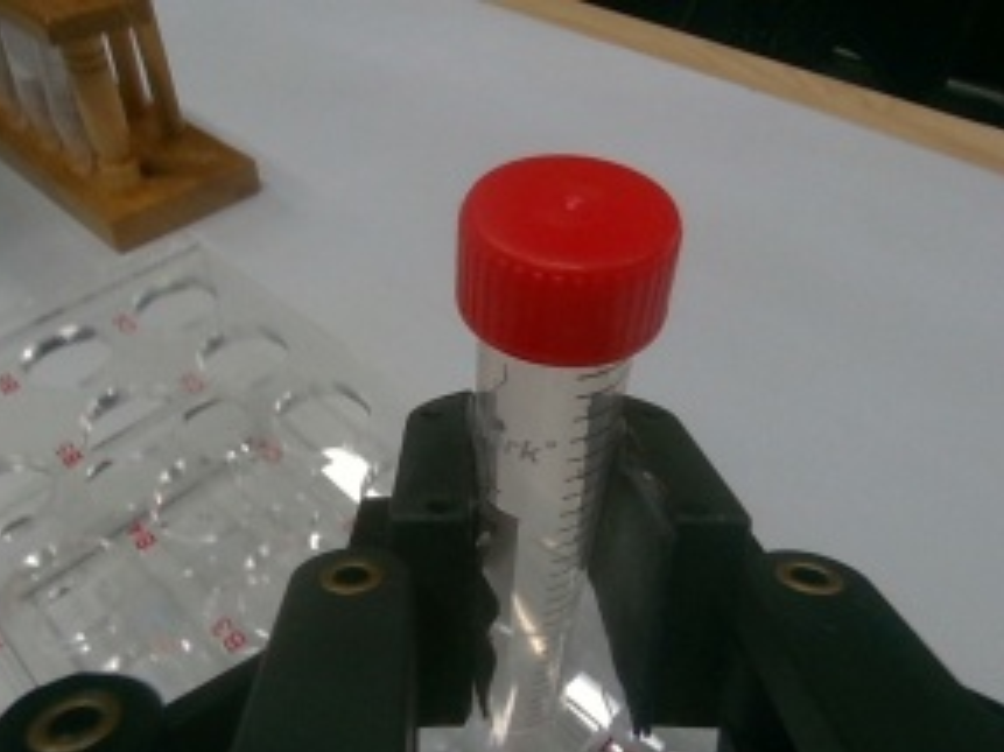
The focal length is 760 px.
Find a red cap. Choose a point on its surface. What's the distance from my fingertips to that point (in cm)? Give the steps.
Where the fingertips would meet: pixel (520, 463), depth ≈ 11.2 cm
Red cap: pixel (571, 232), depth ≈ 5.6 cm
Ahead = object depth - fingertip depth = 5.6 - 11.2 = -5.6 cm
Right of the fingertips ≈ -0.1 cm
Down from the fingertips ≈ -2.0 cm
Straight-line distance = sqrt(ahead^2 + right^2 + down^2) = sqrt((-5.6)^2 + (-0.1)^2 + (-2.0)^2) = 5.9 cm
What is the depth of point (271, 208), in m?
0.317
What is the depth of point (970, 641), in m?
0.179
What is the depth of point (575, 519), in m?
0.078
